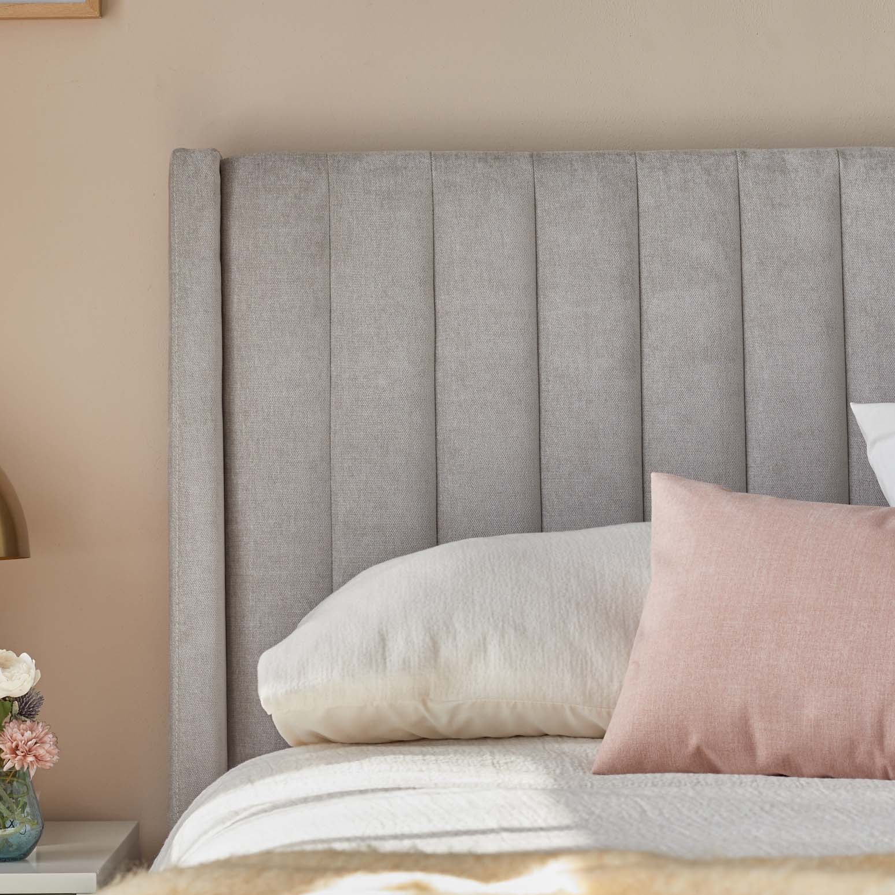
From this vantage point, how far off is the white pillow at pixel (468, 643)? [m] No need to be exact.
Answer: ~1.93 meters.
